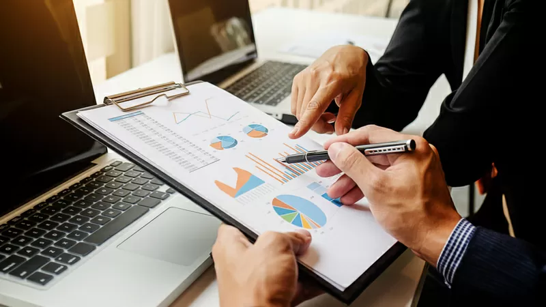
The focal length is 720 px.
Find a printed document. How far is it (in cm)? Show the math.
Position in the image: (250, 175)
Endpoints: (89, 110), (381, 254)
Size in the image = √((381 - 89)² + (254 - 110)²) = 326 px
Physical size ≈ 31.7 cm
Depth = focal length × physical size / size in the image = 720 × 31.7 / 326 = 70.0 cm
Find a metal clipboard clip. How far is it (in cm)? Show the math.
Position in the image: (147, 95)
Endpoints: (104, 104), (187, 88)
Size in the image = √((187 - 104)² + (104 - 88)²) = 85 px
Physical size ≈ 9.1 cm
Depth = focal length × physical size / size in the image = 720 × 9.1 / 85 = 77.1 cm
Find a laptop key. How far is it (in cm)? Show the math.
Position in the image: (116, 225)
Endpoints: (87, 242), (145, 207)
Size in the image = √((145 - 87)² + (242 - 207)²) = 68 px
Physical size ≈ 6.7 cm
Depth = focal length × physical size / size in the image = 720 × 6.7 / 68 = 70.9 cm
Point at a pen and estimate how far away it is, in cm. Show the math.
Position in the image: (362, 149)
Endpoints: (277, 159), (413, 144)
Size in the image = √((413 - 277)² + (159 - 144)²) = 137 px
Physical size ≈ 13.3 cm
Depth = focal length × physical size / size in the image = 720 × 13.3 / 137 = 69.9 cm
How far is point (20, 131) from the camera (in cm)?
75.1
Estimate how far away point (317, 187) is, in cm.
71.9
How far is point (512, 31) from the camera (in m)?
0.837
